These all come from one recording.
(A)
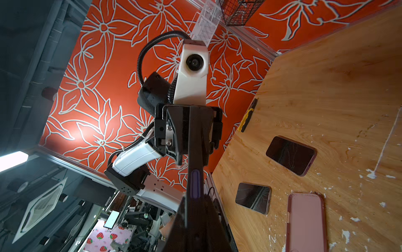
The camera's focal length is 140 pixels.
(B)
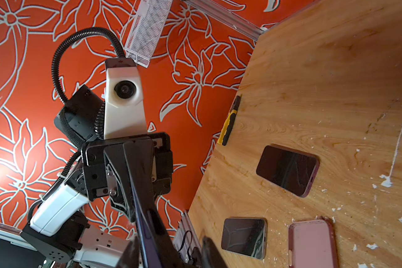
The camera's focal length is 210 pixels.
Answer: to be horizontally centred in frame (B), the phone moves left.
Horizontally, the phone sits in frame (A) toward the right.
